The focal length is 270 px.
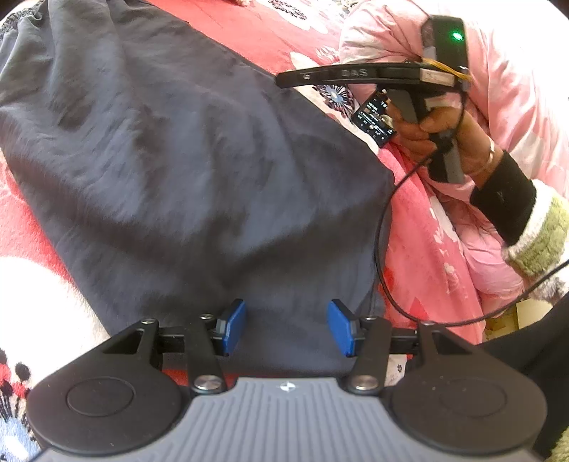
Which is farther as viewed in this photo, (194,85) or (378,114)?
(378,114)

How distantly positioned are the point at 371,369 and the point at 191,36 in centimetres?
34.8

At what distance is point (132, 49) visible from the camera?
16.4 centimetres

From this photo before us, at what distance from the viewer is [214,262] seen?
171 mm

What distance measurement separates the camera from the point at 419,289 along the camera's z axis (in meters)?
0.381

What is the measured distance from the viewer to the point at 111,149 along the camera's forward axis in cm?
13.9

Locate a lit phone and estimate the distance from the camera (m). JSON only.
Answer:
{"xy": [375, 123], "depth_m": 0.424}

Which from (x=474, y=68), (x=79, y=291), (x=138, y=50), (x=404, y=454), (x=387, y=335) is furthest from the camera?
(x=474, y=68)

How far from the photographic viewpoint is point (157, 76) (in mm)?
177

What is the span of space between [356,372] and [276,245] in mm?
146

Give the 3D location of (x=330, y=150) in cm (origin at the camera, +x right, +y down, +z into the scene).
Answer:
(5.1, -10.8, 29.1)

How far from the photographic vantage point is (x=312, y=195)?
239 millimetres

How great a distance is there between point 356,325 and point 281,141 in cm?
18.6

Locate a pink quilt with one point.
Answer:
[498, 106]

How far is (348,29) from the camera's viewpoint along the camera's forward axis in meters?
0.354

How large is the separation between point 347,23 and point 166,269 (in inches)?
19.82

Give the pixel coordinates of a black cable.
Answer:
[376, 249]

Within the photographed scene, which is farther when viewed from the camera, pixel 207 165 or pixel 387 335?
pixel 207 165

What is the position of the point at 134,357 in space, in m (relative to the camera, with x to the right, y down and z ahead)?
(-0.045, 0.034, 0.065)

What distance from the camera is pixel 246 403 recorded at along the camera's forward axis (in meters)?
0.054
